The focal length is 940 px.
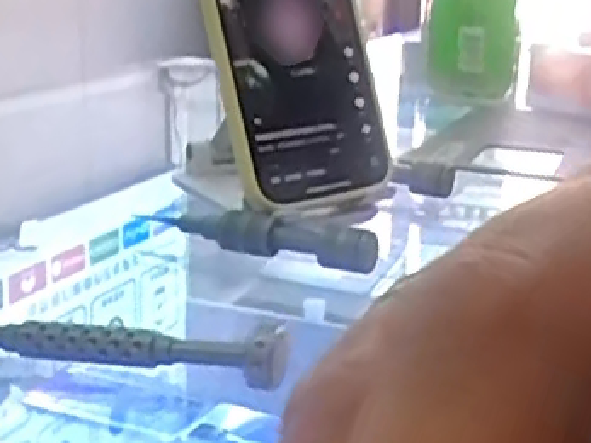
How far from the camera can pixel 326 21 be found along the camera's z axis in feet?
1.386

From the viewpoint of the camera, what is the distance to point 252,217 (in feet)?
1.280

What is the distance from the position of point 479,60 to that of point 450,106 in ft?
0.306

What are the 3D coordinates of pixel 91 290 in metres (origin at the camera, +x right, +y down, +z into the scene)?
(-0.509, 0.171, 2.381)

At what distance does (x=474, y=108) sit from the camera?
851mm

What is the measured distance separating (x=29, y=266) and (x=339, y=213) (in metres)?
1.882

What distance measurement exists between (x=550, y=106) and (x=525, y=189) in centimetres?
32.7

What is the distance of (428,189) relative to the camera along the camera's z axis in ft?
1.602

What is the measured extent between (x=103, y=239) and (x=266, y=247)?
6.645 feet

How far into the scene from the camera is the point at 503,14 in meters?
0.763

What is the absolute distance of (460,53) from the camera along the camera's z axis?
2.577 ft

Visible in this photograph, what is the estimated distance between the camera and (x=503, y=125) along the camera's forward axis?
0.833m

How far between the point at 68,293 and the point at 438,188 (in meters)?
1.981

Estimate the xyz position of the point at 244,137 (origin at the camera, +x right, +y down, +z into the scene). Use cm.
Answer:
(-2.1, -3.6, 39.8)

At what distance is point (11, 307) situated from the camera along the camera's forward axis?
7.268ft

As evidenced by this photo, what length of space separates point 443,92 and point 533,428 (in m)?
0.799

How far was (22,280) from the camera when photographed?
221.9 cm

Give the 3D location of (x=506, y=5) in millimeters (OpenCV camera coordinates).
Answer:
(173, -176, 761)
